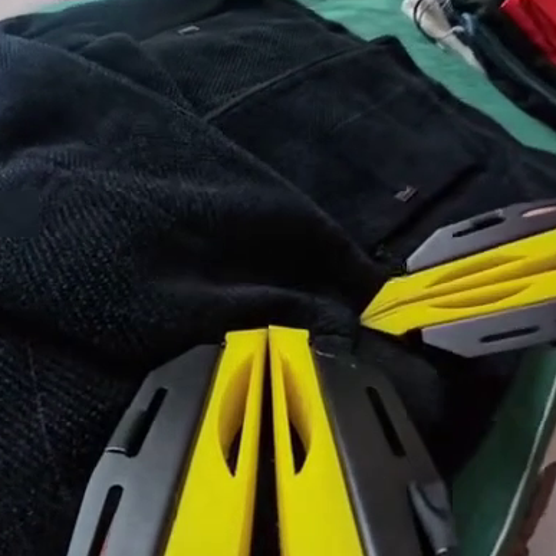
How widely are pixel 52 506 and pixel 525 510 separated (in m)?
0.282

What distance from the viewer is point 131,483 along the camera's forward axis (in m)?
0.070

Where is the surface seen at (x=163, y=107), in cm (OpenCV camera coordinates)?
(-7.7, -11.9, 26.1)

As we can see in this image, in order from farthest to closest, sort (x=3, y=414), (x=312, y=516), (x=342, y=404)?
(x=3, y=414) > (x=342, y=404) > (x=312, y=516)

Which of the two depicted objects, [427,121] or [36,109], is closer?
[36,109]

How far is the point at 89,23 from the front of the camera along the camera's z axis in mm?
373

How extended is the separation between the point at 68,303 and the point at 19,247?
46 millimetres

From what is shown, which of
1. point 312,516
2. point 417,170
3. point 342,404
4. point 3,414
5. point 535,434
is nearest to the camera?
point 312,516

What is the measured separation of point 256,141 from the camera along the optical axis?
1.051 ft

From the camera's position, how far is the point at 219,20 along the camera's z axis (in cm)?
44.3

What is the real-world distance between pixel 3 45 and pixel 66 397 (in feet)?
1.031

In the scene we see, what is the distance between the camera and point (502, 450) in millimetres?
227

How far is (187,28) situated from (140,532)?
499mm

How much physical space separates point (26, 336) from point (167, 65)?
1.000 feet

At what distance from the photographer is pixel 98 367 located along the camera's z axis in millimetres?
174

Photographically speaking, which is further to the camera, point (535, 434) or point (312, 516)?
point (535, 434)

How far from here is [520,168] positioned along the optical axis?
1.241ft

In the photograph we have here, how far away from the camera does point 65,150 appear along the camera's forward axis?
0.225 meters

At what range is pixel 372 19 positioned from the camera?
0.619 meters

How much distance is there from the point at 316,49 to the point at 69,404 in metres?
0.431

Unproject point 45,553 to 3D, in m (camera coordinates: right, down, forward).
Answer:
(-0.101, 0.114, 0.128)

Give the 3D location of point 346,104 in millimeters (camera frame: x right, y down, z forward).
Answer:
(67, -171, 378)
